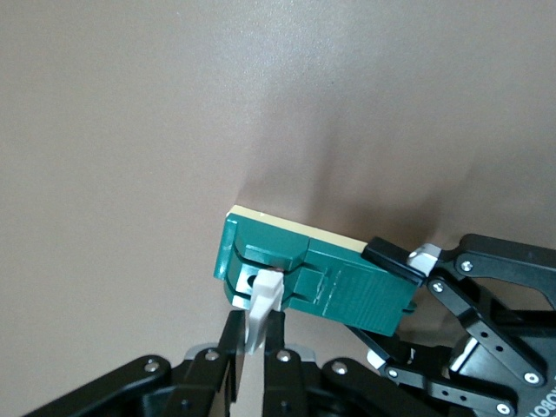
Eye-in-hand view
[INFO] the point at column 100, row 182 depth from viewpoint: 23 cm.
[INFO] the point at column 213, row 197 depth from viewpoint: 22 cm.
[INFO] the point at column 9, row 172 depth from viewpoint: 24 cm.
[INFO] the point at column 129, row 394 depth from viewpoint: 10 cm.
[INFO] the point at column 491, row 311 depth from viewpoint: 18 cm.
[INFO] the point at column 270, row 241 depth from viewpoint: 19 cm.
